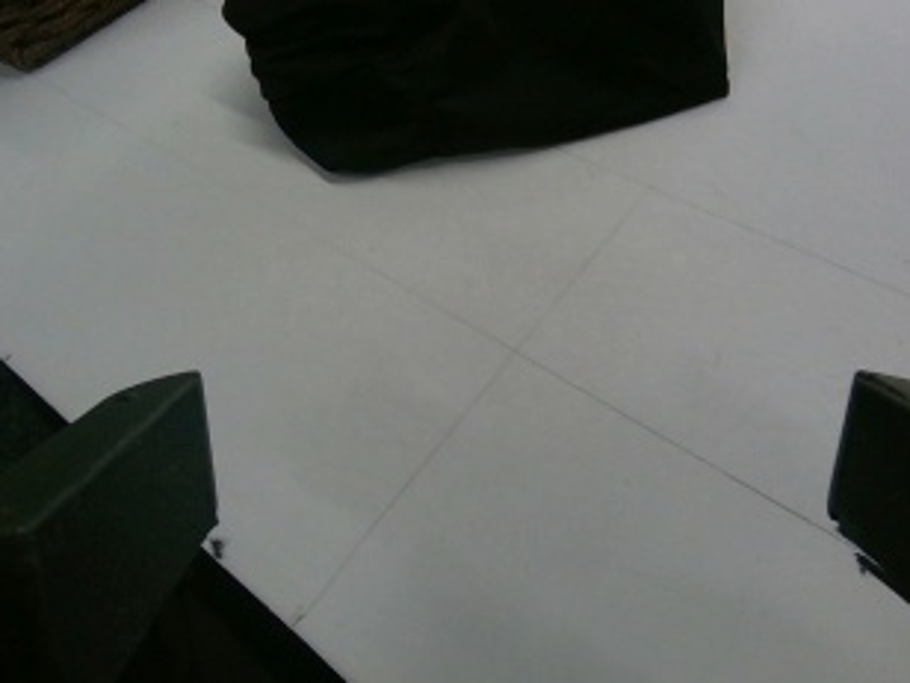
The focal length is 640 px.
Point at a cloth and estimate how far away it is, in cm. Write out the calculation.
Position in the image: (486, 69)
Edges: (261, 87), (728, 87)
Apparent size = 728 - 261 = 467 px
Actual size ≈ 19.9 cm
Depth = focal length · actual size / apparent size = 640 · 19.9 / 467 = 27.3 cm
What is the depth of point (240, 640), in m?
0.180
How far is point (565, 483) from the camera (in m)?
0.195
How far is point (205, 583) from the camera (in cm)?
18.9
